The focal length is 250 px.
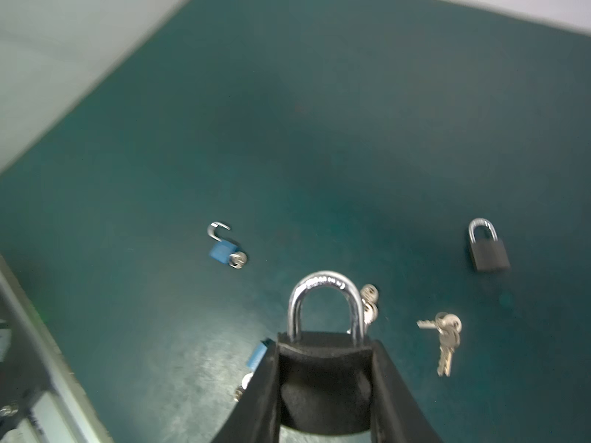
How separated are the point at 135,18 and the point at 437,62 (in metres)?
0.601

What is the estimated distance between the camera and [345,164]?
1.052 ft

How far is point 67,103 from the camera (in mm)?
536

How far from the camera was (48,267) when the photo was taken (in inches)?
15.55

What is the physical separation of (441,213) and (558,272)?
0.388 ft

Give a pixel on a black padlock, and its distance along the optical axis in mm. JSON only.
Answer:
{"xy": [323, 368], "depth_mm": 82}

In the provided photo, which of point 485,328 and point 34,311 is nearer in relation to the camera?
point 485,328

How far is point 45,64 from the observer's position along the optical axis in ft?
1.649

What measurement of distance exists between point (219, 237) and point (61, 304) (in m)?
0.222

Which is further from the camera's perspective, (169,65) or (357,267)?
(169,65)

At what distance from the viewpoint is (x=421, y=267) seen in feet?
0.836

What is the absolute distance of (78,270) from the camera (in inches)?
14.92

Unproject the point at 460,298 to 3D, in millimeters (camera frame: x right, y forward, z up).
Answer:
(166, 235, -73)

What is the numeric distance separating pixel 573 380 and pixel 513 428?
65 mm

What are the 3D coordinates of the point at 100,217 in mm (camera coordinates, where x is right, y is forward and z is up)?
(-280, 402, 6)

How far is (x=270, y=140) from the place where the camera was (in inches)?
14.46

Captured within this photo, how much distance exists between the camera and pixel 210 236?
336 millimetres

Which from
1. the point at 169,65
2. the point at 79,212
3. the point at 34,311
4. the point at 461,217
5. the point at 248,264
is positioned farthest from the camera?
the point at 169,65
